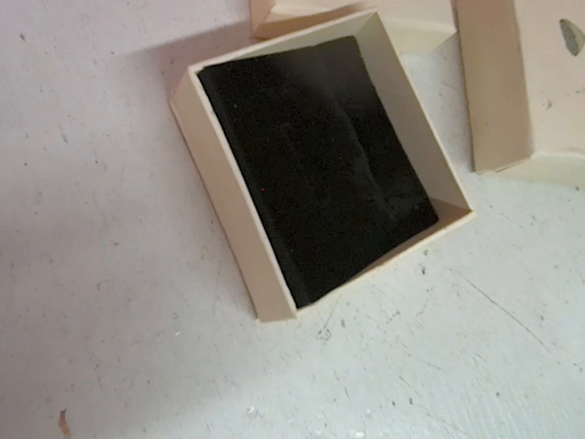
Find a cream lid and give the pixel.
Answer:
[568,72]

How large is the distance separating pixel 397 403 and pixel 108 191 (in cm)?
13.2

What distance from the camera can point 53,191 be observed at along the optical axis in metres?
0.182

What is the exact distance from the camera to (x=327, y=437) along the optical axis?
208 mm

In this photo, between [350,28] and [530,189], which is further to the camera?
[530,189]

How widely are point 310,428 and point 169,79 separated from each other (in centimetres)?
13.1

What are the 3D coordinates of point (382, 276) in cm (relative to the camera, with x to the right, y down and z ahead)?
(3.5, 2.0, 23.0)

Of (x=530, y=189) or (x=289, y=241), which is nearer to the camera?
(x=289, y=241)

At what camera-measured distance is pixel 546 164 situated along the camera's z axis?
241 millimetres

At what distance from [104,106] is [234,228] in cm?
6.3

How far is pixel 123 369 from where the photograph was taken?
182mm

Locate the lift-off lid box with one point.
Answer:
(321,164)

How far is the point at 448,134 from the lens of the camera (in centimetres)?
25.9

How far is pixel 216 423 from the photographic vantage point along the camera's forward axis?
0.193 m

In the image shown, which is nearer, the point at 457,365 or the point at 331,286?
the point at 331,286

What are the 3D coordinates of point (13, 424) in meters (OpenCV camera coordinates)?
(-0.085, 0.058, 0.166)

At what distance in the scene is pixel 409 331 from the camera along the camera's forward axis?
0.757 feet

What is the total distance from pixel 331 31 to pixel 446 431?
0.151 meters

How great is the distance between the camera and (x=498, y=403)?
0.242 m
